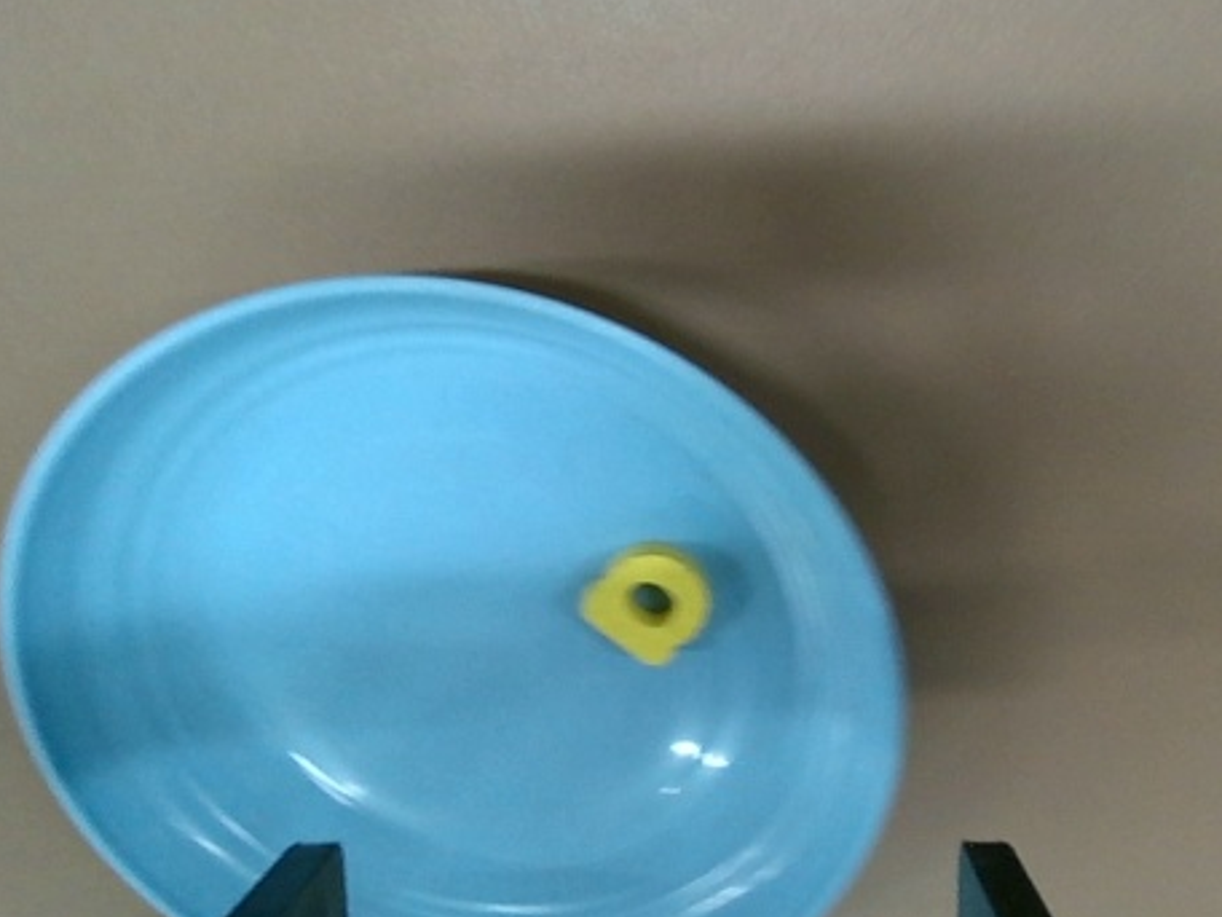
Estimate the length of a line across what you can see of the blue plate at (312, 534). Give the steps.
Physical size ≈ 19.3 cm
Edges: (41, 452), (866, 851)
Size in pixels = √((866 - 41)² + (851 - 452)²) = 916 px
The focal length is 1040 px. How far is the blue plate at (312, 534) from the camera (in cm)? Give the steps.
Distance from the camera = focal length · physical size / size in pixels = 1040 · 19.3 / 916 = 21.9 cm
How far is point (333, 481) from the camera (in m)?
0.226
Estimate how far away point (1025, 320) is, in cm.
21.6
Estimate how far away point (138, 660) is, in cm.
23.9
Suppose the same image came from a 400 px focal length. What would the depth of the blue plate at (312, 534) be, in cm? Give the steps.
Distance from the camera = focal length · physical size / size in pixels = 400 · 19.3 / 916 = 8.4 cm
